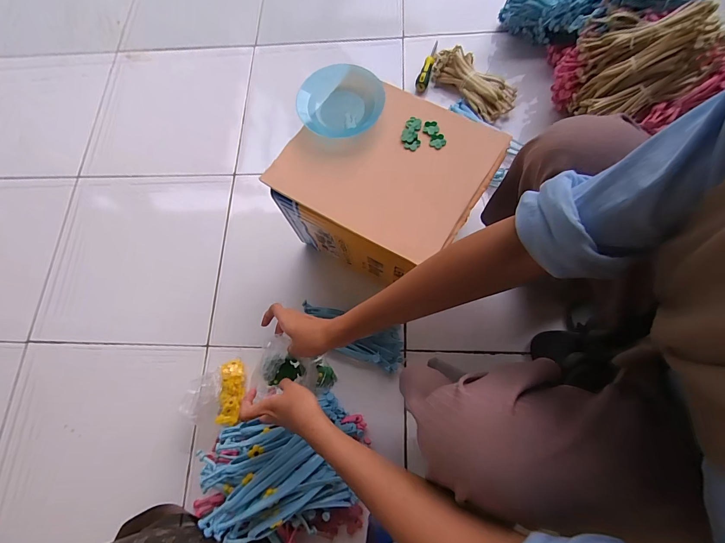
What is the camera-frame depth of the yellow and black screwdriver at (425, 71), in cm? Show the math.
Edges: (437, 40), (417, 94)
Actual span across the view ≈ 14.1 cm
Span in pixels = √((437 − 417)² + (94 − 40)²) = 58 px
Focal length ≈ 330 px
Distance = focal length × actual span ÷ span in pixels = 330 × 14.1 ÷ 58 = 80.2 cm
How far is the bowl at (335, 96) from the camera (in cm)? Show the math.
Edges: (295, 101), (385, 101)
Actual span across the view ≈ 13.3 cm
Span in pixels = 385 − 295 = 90 px
Distance = focal length × actual span ÷ span in pixels = 330 × 13.3 ÷ 90 = 48.8 cm
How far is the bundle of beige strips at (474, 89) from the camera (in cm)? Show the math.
Edges: (434, 55), (511, 110)
Actual span across the view ≈ 21.9 cm
Span in pixels = √((511 − 434)² + (110 − 55)²) = 95 px
Distance = focal length × actual span ÷ span in pixels = 330 × 21.9 ÷ 95 = 76.1 cm
